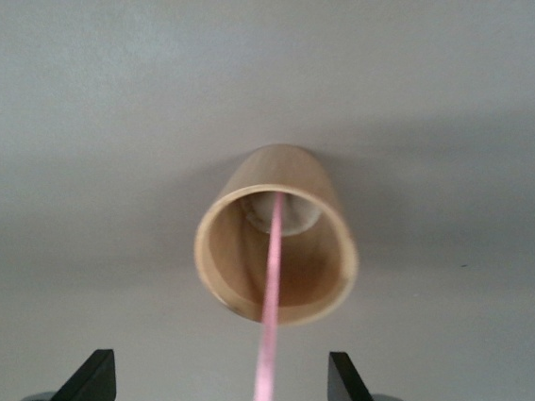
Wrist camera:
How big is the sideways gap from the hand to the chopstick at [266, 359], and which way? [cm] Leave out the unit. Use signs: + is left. -1.9
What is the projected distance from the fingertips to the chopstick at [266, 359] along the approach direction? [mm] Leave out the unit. 13
